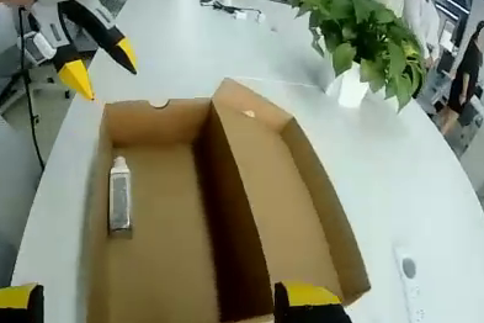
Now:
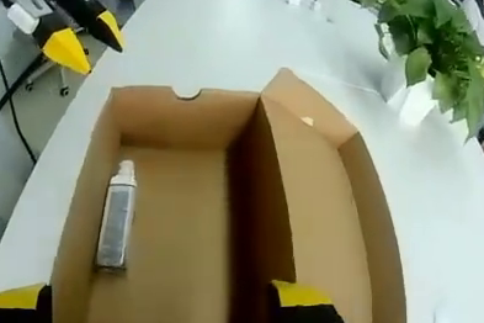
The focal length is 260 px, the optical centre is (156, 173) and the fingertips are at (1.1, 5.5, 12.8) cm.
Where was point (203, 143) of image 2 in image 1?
[175, 139]
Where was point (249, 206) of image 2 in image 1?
[214, 179]
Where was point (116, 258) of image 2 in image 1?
[124, 221]
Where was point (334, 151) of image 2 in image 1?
[276, 135]
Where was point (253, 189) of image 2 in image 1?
[215, 166]
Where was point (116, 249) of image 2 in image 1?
[123, 216]
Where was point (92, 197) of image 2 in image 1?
[101, 184]
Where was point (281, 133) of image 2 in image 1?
[230, 128]
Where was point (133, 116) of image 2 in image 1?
[122, 124]
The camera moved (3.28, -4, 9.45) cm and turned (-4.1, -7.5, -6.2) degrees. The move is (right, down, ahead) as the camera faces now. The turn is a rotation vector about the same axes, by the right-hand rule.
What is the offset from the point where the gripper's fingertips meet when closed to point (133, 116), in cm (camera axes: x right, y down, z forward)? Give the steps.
Same point in image 1: (122, 124)
Lens distortion: small
Corrected for the turn = (122, 124) rotated by (4.1, 7.5, 6.2) degrees = (162, 103)
Disparity in x = 162 - 133 = 29 px
Pixels from centre = 162 - 156 = 6 px
Depth = (focal length × move right - pixels from centre × move ahead) / disparity = (260 × 3.28 - 6 × 9.45) / 29 = (852.8 - 56.7) / 29 = 796.1 / 29 = 27.5 cm
Right of the camera = (x - centre x) × depth / focal length = (133 - 156) × 27.5 / 260 = -2.4 cm
Down from the camera = (y - centre y) × depth / focal length = (116 - 173) × 27.5 / 260 = -6.0 cm
Offset = (right, down, depth) - fingertips = (-2.4, -6.0, 27.5) - (1.1, 5.5, 12.8) = (-3.5, -11.5, 14.7) cm
Would the fingertips close on that exact spot? no
